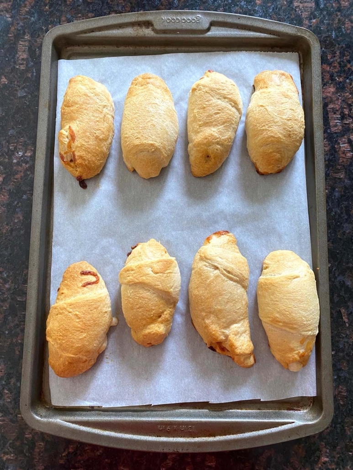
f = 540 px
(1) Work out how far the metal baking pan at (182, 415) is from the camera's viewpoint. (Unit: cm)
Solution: About 41.6 cm
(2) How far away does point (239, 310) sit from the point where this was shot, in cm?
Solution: About 42.0 cm
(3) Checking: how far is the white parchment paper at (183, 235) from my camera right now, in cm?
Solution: About 44.0 cm
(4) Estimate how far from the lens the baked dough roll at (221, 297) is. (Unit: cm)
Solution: About 41.6 cm
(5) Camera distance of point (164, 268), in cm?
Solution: About 41.7 cm
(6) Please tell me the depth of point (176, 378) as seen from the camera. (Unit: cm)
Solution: About 41.9 cm
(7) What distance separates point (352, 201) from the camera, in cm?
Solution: About 45.8 cm
